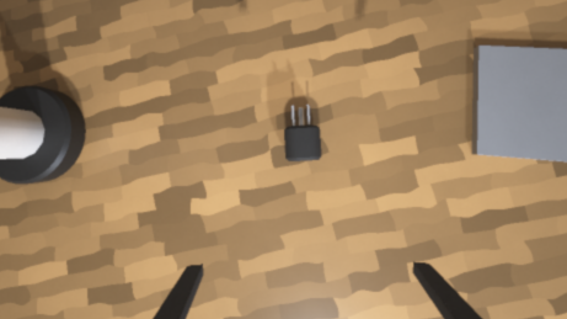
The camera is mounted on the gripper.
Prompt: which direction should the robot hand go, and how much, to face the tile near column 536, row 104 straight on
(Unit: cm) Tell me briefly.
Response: 19.5 cm right and 5.4 cm up.

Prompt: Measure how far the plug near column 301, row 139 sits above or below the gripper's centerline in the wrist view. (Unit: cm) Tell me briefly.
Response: 2.6 cm up in the wrist view.

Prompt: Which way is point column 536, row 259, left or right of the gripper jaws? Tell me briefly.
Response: Confirmed: right.

